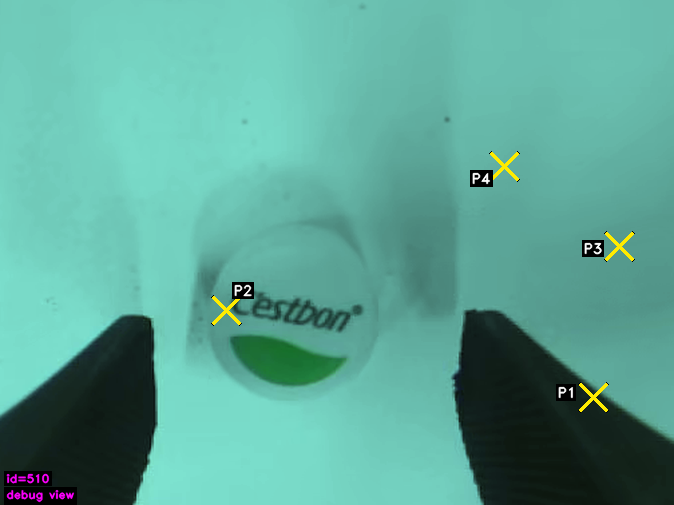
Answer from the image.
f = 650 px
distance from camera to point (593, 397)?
3.6 inches
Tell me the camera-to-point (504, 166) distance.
4.4 inches
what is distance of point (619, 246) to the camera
4.6 inches
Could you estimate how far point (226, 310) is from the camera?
4.3 inches
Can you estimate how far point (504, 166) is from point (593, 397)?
1.6 inches
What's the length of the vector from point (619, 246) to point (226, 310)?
2.7 inches
